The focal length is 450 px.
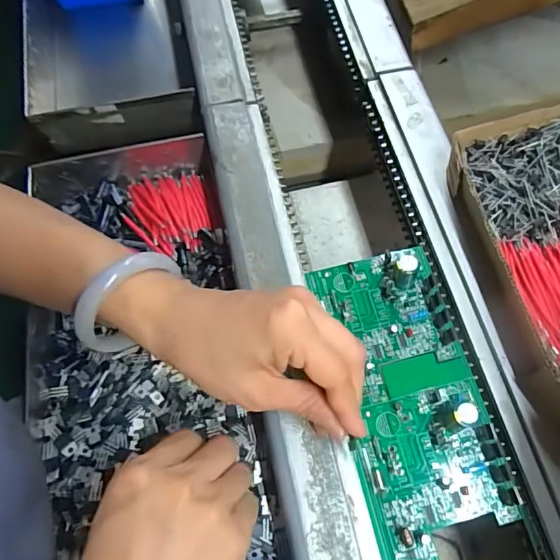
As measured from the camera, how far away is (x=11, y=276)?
31.9 centimetres

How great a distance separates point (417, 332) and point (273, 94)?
1.212ft

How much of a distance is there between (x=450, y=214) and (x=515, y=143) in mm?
76

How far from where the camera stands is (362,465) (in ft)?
0.922

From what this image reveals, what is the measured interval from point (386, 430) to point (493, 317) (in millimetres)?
110

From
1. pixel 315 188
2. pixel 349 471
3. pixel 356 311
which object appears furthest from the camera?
pixel 315 188

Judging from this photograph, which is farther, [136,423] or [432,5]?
[432,5]

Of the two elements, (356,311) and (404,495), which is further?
(356,311)

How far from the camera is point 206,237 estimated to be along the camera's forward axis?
0.407 metres

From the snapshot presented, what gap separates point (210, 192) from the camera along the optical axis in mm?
452

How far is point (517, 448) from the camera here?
26.9 cm

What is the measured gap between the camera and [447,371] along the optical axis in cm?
30.1

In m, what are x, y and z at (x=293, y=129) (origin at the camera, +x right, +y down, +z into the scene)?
(0.019, -0.172, 0.543)

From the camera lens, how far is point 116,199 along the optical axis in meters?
0.447

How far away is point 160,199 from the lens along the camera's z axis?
434 millimetres

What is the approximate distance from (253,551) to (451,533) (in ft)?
0.549

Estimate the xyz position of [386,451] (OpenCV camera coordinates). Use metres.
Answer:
(0.070, 0.113, 0.282)

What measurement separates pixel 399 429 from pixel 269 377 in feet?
0.343

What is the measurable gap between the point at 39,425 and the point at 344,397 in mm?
223

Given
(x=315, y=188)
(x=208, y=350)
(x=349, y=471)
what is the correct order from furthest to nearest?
(x=315, y=188) > (x=349, y=471) > (x=208, y=350)

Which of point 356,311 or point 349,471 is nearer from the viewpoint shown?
point 349,471

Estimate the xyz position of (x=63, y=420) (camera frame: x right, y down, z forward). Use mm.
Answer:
(-148, 100, 337)

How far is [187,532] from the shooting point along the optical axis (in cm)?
22.7
